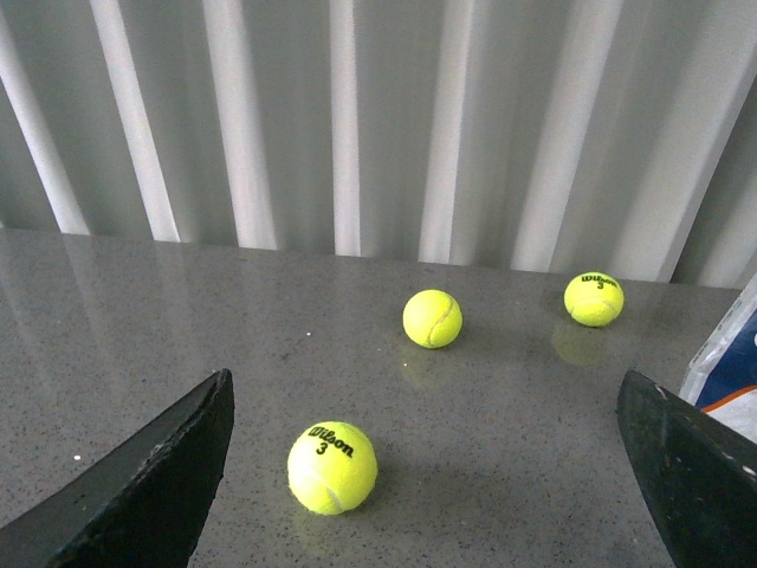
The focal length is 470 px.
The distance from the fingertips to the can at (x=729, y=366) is 337 mm.
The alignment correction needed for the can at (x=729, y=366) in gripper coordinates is 242 mm right and 144 mm down.
